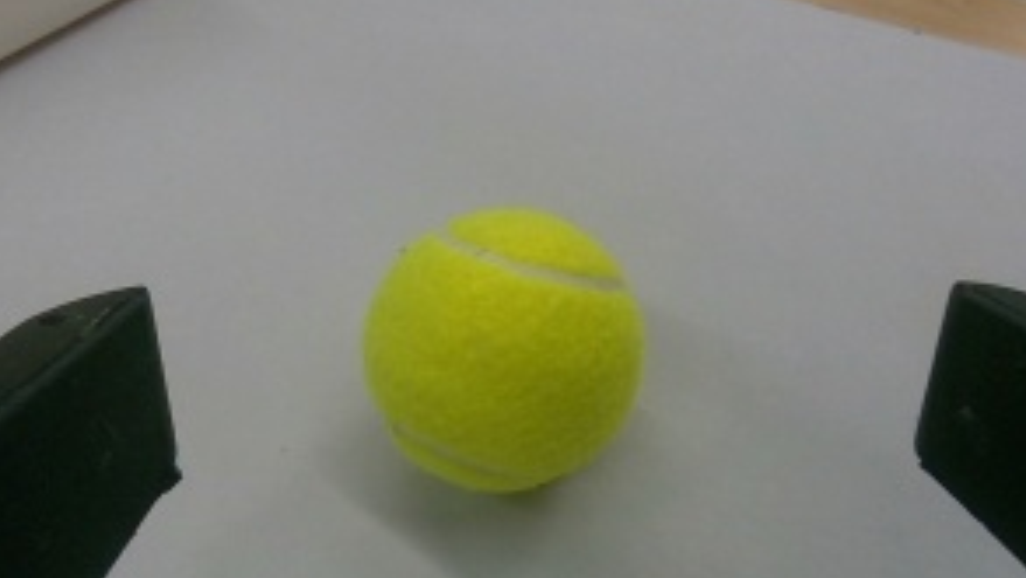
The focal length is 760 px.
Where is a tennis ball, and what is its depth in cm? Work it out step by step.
Location: (502, 345)
Edge pixels: (443, 229), (565, 473)
Size in pixels = sqrt((565 - 443)**2 + (473 - 229)**2) = 273 px
Real size ~ 6.1 cm
Depth = focal length * real size / size in pixels = 760 * 6.1 / 273 = 17.0 cm
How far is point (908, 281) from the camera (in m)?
0.238
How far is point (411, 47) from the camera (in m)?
0.348
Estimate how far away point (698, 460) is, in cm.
20.1
